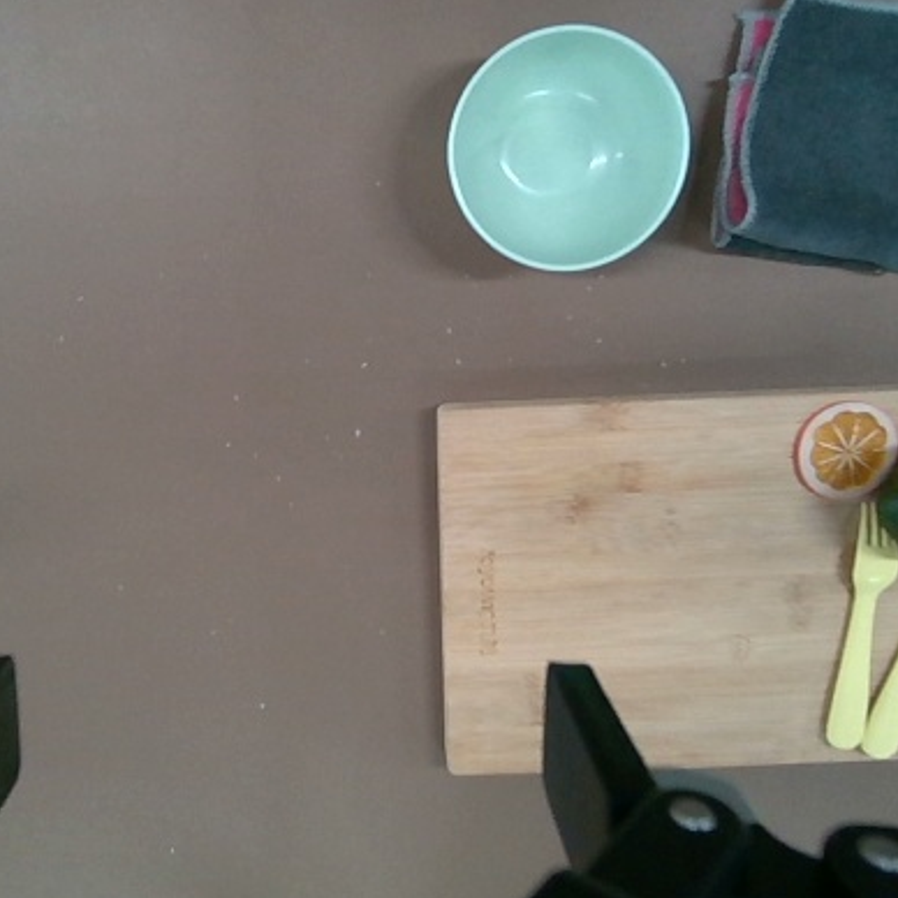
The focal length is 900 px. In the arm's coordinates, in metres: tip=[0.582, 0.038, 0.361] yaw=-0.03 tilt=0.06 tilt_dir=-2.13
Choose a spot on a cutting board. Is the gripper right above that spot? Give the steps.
Cutting board: pixel (637, 538)
Spot straight below the gripper: (343, 354)
Error right in the image ~ 0.170 m
Error up in the image ~ -0.110 m
Image right, in the arm's axes = (cos(yaw), sin(yaw)) = (cos(-0.03), sin(-0.03)) = (1.000, -0.030)
Image up, in the arm's axes = (-sin(yaw), cos(yaw)) = (0.030, 1.000)
Move = error right * image right + error up * image up = 0.170 * (1.000, -0.030) + (-0.110) * (0.030, 1.000) = (0.167, -0.115) m
Goal = tip + move = (0.582, 0.038) + (0.167, -0.115) = (0.749, -0.077) m
Length of the move = sqrt(0.167**2 + (-0.115)**2) = 0.203 m
Lined up (within 0.02 m)? 0.203 >= 0.02, so no
